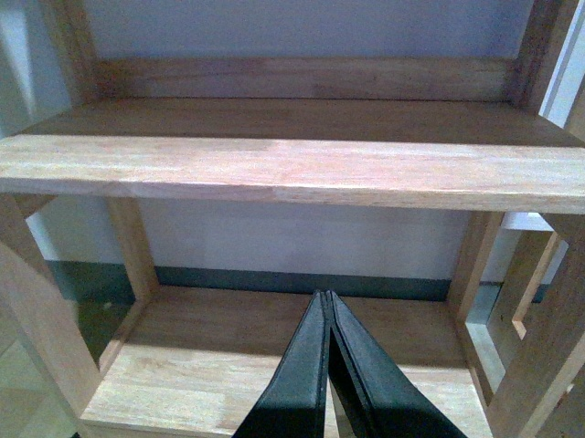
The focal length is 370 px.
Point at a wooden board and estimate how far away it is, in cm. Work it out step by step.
Pixel: (309, 78)
Endpoints: (98, 75), (508, 79)
Apparent size = sqrt((508 - 98)^2 + (79 - 75)^2) = 410 px
Physical size: about 57.9 cm
Distance from the camera = focal length * physical size / apparent size = 370 * 57.9 / 410 = 52.3 cm
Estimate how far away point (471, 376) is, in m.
0.605
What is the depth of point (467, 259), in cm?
65.3
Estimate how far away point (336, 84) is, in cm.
50.8
